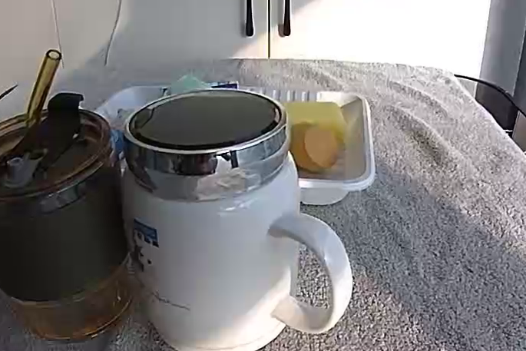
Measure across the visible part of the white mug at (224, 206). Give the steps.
Actual span ~ 13.4 cm
Edges: (193, 95), (264, 345)
Span in pixels = sqrt((264 - 193)**2 + (345 - 95)**2) = 260 px
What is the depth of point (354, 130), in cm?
42.8
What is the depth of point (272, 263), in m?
0.22
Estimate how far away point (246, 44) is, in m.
0.75
